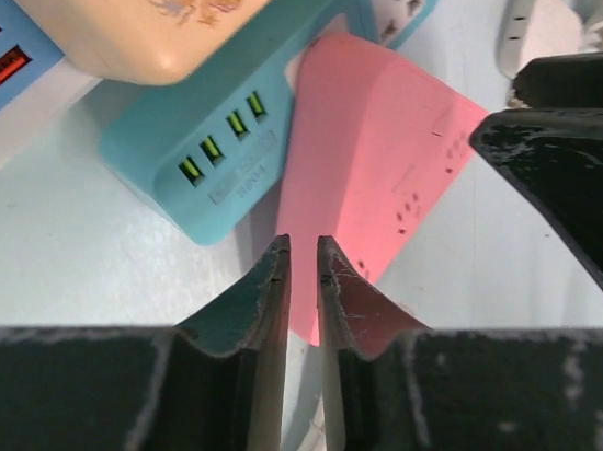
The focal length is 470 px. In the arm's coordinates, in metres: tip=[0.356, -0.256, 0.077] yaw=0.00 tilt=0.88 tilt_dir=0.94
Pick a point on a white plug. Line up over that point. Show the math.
White plug: at (544, 22)
Spot straight below the gripper: (244, 223)
Gap right in the image: about 0.225 m
Gap up in the image: about 0.092 m
Image right, in the arm's axes = (cos(yaw), sin(yaw)) = (cos(0.00), sin(0.00)) = (1.000, 0.000)
Image up, in the arm's axes = (-sin(yaw), cos(yaw)) = (0.000, 1.000)
Move = gap right * image right + gap up * image up = 0.225 * (1.000, 0.000) + 0.092 * (0.000, 1.000) = (0.225, 0.092) m
New position = tip + move = (0.356, -0.256) + (0.225, 0.092) = (0.581, -0.164) m
Length of the move = sqrt(0.225^2 + 0.092^2) = 0.243 m
Lined up before moving (within 0.02 m)? 0.243 >= 0.02, so no
